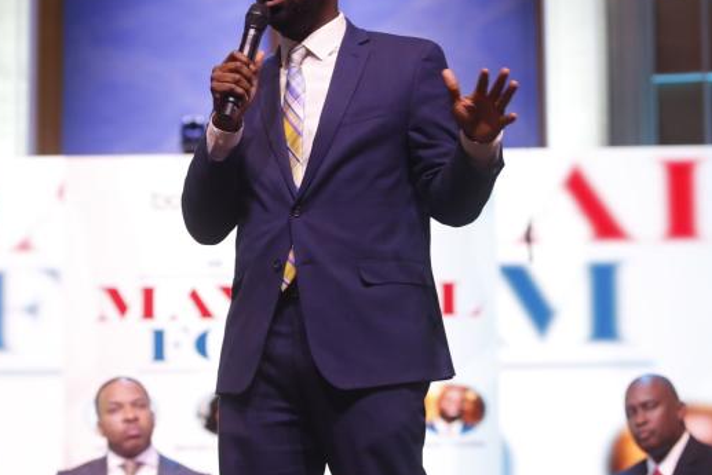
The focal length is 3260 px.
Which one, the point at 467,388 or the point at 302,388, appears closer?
the point at 302,388

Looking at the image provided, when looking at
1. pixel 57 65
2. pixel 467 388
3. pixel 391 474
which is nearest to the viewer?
pixel 391 474

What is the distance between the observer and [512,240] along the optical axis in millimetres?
10789

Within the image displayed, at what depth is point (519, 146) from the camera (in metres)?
14.2

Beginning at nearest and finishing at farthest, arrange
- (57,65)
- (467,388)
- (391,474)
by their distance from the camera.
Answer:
(391,474), (467,388), (57,65)

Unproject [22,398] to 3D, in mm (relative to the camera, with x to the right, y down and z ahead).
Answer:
(-1090, 527, 10633)

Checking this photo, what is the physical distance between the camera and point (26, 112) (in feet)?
44.9

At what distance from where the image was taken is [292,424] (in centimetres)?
476

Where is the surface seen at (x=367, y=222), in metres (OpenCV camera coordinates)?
(0.02, -0.02, 4.81)

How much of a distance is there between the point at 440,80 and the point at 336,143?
30 cm

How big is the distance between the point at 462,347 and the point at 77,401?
4.14 ft

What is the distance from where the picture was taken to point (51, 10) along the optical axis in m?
14.0

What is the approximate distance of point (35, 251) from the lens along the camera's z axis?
35.6 feet

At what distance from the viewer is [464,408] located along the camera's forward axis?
10473 mm

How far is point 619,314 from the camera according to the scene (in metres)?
10.7

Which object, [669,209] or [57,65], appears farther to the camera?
[57,65]

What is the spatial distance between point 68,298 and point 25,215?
0.36 meters

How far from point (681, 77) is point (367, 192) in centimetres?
912

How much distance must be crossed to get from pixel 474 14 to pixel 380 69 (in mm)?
9142

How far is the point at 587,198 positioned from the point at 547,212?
14 centimetres

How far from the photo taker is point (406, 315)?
4763 mm

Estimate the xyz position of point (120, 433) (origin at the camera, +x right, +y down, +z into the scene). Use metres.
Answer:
(-0.66, 0.55, 9.11)

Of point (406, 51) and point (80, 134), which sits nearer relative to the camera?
point (406, 51)
